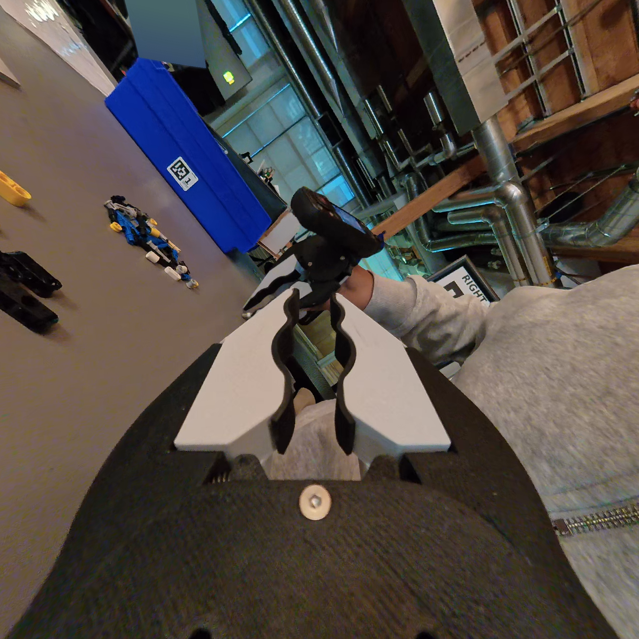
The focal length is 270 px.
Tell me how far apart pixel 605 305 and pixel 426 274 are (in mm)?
4927

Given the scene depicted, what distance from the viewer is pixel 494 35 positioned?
2425 millimetres

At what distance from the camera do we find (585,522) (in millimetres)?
147

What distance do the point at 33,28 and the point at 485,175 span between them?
3597 mm

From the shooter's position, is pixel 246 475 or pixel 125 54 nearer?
pixel 246 475

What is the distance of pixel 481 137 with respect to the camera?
230.5 cm

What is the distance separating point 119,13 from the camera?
5.959 ft

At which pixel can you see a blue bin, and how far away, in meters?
[186,155], 0.413 meters

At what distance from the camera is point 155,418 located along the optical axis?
0.228ft

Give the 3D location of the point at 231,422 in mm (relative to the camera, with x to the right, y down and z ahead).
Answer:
(-23, 26, 69)

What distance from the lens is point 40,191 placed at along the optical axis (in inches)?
6.73

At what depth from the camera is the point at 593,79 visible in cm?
208.1

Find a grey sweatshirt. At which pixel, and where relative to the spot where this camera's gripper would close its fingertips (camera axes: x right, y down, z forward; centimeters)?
(553, 397), offset (17.3, 7.2, 4.6)

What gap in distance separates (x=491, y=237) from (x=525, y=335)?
10.693 ft

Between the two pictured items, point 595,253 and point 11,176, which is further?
point 595,253

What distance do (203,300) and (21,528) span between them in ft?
0.739

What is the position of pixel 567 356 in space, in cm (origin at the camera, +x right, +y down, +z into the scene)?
(20.1, 3.0, 21.7)

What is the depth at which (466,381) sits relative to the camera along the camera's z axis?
0.893 ft

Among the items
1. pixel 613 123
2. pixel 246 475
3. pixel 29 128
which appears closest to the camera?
pixel 246 475
